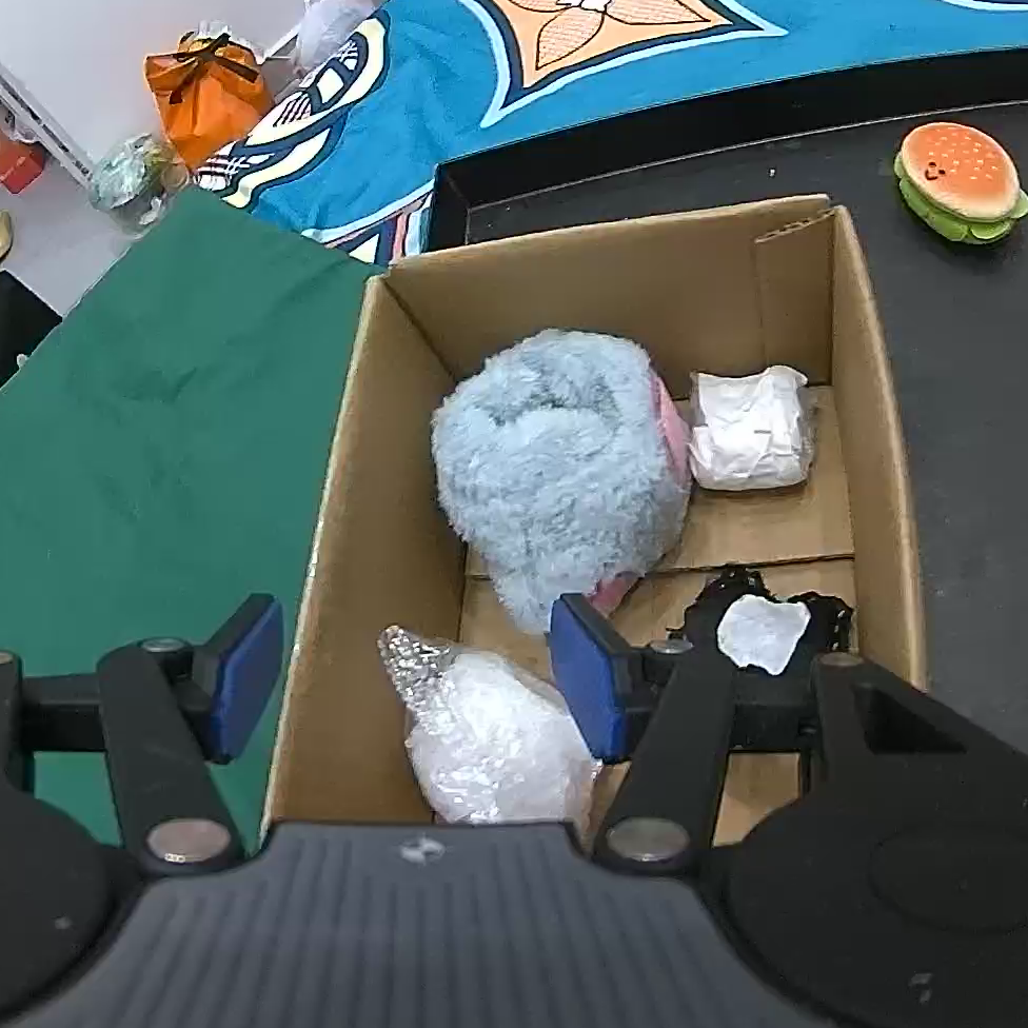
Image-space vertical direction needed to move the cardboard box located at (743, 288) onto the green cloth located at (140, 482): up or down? down
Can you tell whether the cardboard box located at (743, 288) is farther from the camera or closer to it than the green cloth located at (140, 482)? closer
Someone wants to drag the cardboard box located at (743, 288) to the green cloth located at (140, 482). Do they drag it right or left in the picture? left
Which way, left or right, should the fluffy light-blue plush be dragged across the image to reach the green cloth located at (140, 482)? left
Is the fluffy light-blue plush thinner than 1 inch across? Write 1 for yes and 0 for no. 0
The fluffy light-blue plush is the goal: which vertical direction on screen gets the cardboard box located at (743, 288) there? down
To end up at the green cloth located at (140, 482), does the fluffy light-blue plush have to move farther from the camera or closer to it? farther
